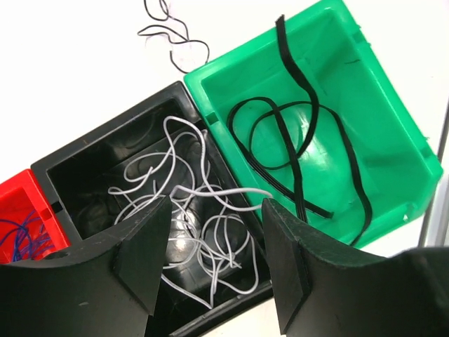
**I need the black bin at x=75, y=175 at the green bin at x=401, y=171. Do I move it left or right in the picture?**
right

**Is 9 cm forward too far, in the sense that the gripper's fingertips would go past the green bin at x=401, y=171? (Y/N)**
Y

